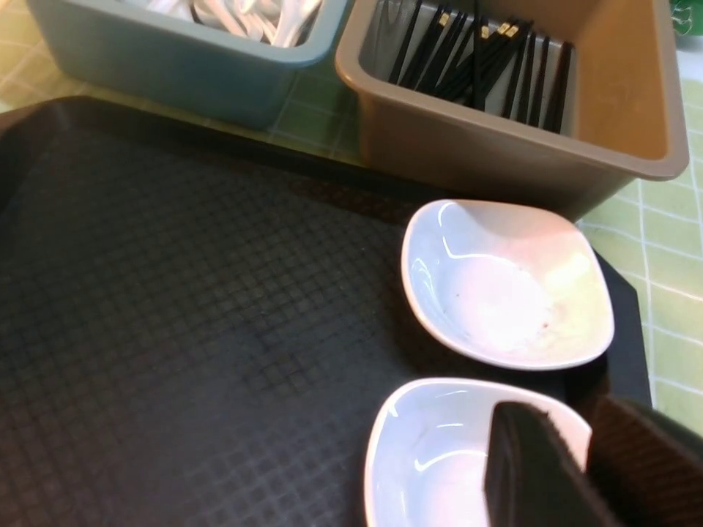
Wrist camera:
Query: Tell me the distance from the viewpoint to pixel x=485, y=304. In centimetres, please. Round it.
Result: 42
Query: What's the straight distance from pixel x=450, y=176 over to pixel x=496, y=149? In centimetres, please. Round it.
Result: 5
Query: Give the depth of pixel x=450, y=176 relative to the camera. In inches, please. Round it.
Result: 18
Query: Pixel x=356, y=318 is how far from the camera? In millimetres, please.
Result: 403
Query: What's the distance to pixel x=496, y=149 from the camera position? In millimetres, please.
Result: 424
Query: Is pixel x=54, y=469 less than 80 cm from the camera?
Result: yep
